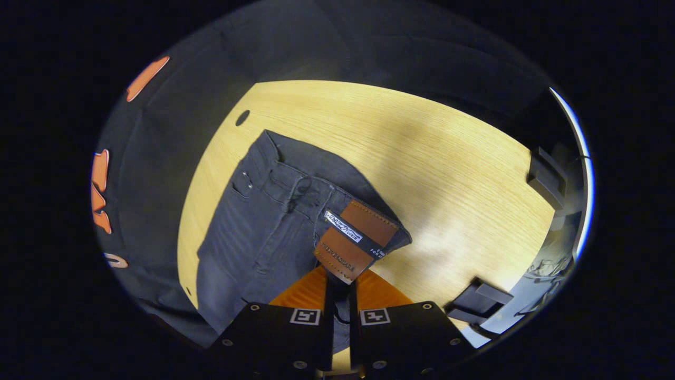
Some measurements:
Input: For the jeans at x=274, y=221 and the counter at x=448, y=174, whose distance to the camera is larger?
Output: The jeans is deeper.
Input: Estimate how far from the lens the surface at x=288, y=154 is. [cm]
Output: 22.1 cm, roughly.
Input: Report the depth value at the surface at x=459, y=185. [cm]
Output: Somewhere near 13.9 cm.
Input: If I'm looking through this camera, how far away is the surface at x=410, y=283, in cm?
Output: The camera is 13.6 cm from the surface at x=410, y=283.
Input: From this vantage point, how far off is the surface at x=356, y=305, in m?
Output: The surface at x=356, y=305 sits about 0.078 m away.
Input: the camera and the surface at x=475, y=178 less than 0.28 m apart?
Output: Yep.
